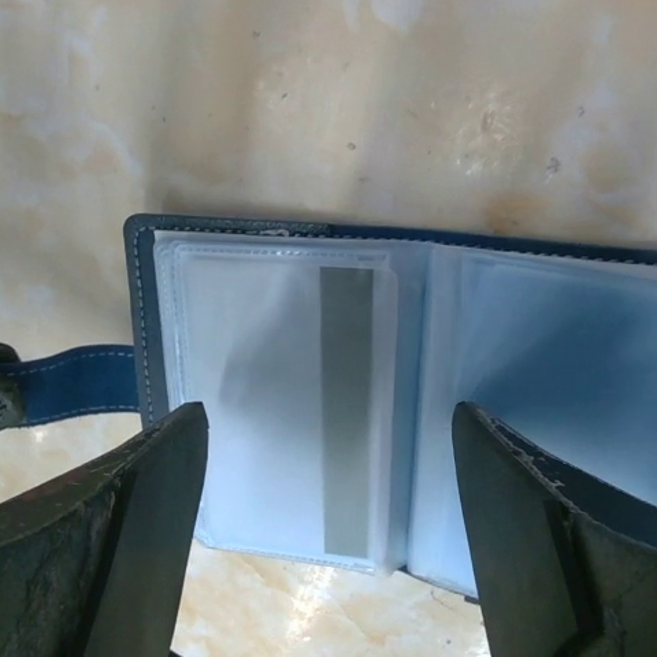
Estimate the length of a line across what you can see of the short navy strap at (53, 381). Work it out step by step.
Real size ≈ 1.8 cm
Edge pixels: (50, 356), (59, 419)
Apparent size = √((59 - 50)² + (419 - 356)²) = 64 px
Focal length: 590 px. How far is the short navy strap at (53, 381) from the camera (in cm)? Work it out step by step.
Depth = focal length × real size / apparent size = 590 × 1.8 / 64 = 16.6 cm
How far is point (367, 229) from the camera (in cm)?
14.9
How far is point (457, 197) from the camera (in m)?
0.141
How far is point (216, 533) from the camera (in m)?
0.177
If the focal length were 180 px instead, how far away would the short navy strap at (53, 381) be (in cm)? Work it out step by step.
Depth = focal length × real size / apparent size = 180 × 1.8 / 64 = 5.1 cm
